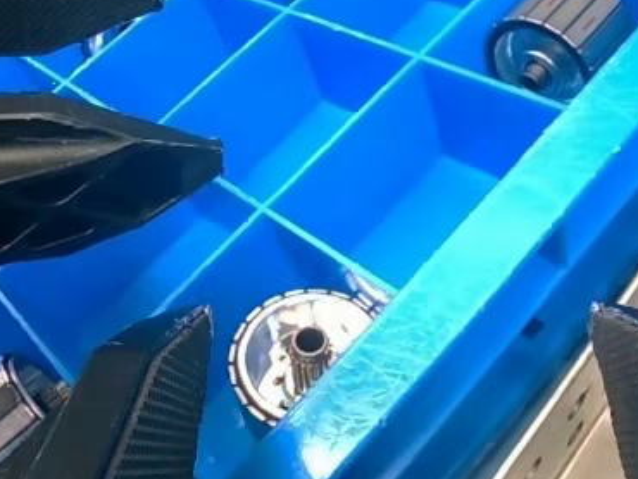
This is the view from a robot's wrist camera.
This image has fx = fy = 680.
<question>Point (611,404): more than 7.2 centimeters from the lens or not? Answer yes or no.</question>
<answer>yes</answer>
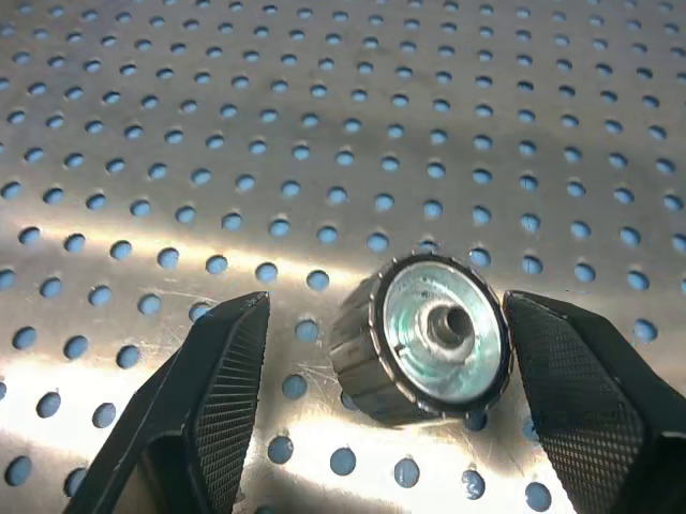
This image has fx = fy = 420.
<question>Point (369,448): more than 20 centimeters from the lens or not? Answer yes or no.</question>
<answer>no</answer>
